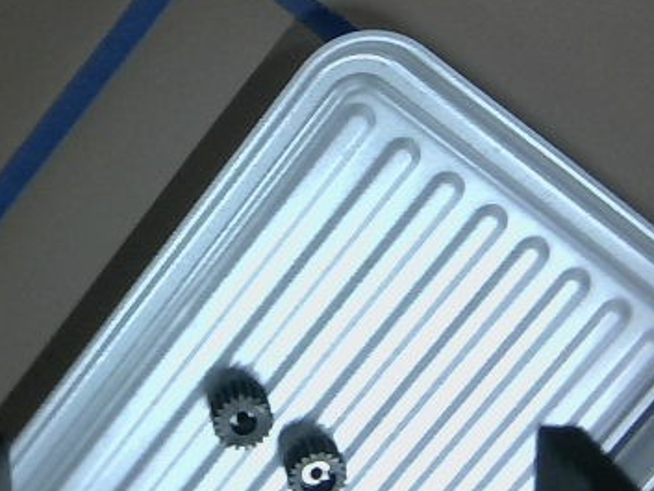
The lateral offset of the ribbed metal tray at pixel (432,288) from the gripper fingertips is 3 inches to the right.
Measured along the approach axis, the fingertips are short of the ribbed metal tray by 6 inches.
